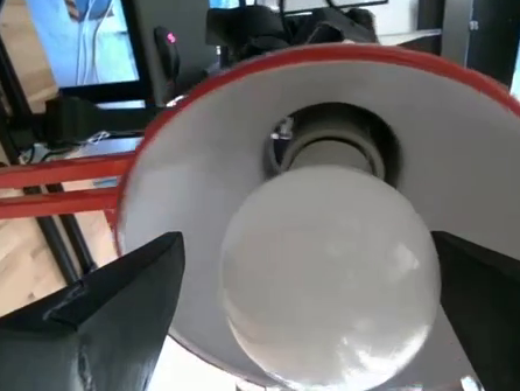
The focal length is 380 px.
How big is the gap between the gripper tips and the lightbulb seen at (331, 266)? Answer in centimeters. Approx. 2.2 cm.
